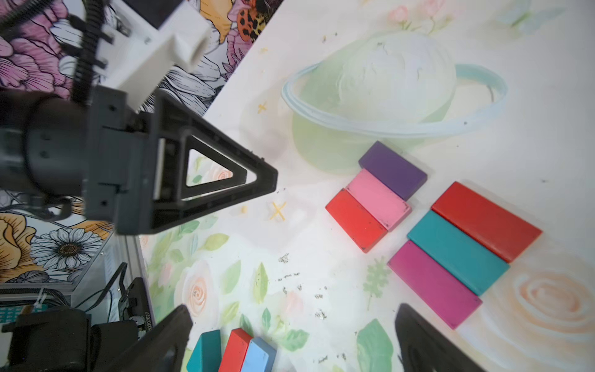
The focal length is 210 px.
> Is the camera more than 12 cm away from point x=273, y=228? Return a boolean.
true
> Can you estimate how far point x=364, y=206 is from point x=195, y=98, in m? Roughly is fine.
0.44 m
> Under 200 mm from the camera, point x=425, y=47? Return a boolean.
false
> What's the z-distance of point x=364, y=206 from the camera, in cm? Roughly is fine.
21 cm
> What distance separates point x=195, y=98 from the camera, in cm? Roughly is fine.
47 cm
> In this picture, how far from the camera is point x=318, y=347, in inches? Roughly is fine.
8 in
